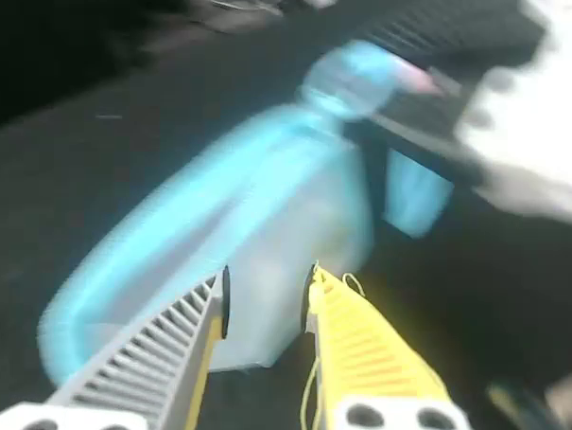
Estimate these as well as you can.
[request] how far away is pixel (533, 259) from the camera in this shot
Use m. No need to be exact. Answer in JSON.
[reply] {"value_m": 0.36}
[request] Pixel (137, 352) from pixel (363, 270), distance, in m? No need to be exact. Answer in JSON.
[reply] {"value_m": 0.30}
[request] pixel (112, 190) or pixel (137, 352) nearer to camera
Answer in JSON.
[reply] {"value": "pixel (137, 352)"}
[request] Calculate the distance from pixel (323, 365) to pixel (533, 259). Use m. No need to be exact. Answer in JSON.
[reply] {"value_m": 0.33}
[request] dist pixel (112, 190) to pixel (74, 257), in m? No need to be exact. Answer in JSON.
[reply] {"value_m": 0.08}
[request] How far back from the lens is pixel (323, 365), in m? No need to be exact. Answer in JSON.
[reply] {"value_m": 0.10}
